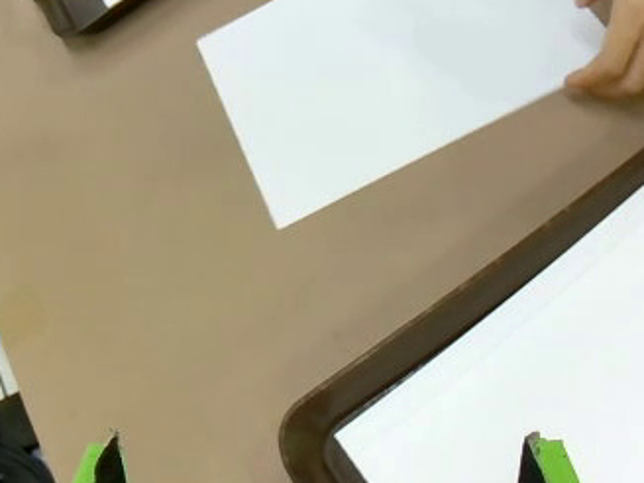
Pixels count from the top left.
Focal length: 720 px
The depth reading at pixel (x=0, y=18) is 0.719 m.
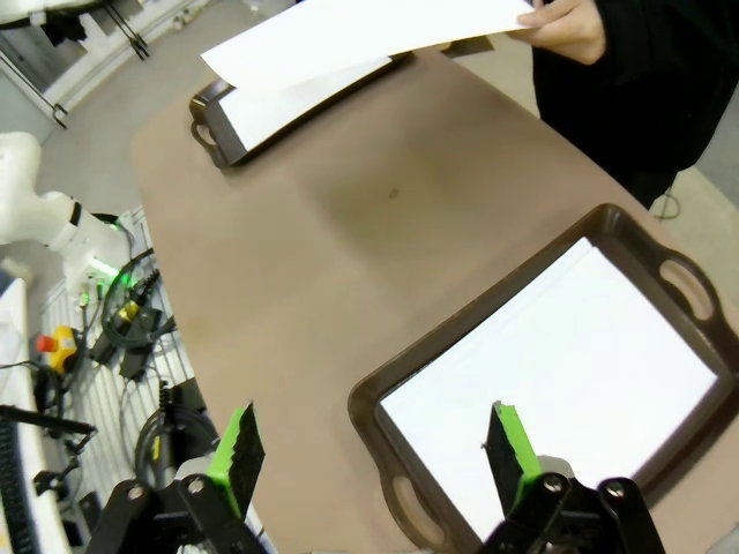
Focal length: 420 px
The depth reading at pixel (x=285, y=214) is 0.582 m.
